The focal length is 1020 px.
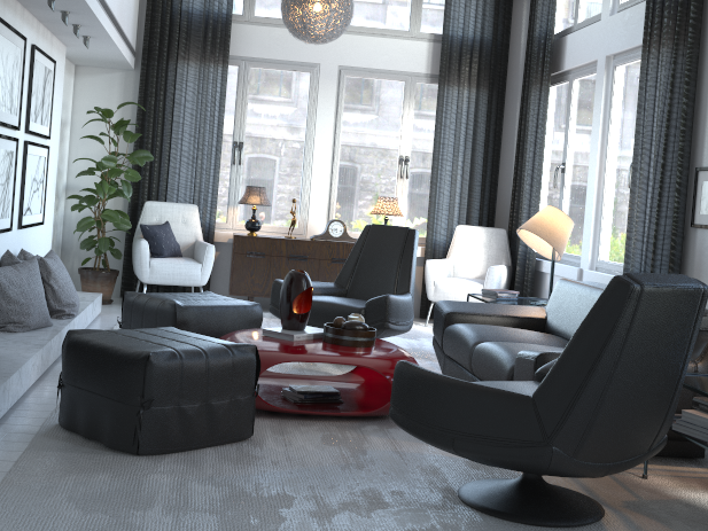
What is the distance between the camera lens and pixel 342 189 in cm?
864

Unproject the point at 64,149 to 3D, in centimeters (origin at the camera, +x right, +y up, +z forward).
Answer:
(-234, 94, 812)

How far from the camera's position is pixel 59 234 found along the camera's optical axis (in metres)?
8.20

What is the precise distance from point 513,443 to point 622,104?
4291mm

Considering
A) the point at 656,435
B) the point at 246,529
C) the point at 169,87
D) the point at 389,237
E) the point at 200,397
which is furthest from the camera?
the point at 169,87

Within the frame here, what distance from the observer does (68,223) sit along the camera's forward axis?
8.34 m

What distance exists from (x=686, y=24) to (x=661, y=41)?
0.27 metres

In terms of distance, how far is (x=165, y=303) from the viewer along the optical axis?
519 centimetres

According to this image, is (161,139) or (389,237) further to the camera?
(161,139)

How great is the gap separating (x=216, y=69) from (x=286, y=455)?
5133 mm

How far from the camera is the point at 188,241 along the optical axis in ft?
26.9

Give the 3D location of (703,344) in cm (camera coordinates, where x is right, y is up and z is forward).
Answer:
(138, -31, 409)

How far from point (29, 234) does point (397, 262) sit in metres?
2.31

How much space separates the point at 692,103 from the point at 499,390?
3.10m

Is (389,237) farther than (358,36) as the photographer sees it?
No

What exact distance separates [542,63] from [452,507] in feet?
17.7

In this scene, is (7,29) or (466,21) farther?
(466,21)

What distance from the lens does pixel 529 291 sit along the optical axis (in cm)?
799

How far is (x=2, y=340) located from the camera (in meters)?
4.90

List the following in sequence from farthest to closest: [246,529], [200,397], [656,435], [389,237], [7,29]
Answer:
[389,237] → [7,29] → [200,397] → [656,435] → [246,529]

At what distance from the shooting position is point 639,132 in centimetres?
610

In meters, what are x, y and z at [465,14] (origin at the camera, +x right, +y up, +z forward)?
(0.94, 2.12, 8.50)

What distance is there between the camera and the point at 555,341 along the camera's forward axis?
5.11 meters
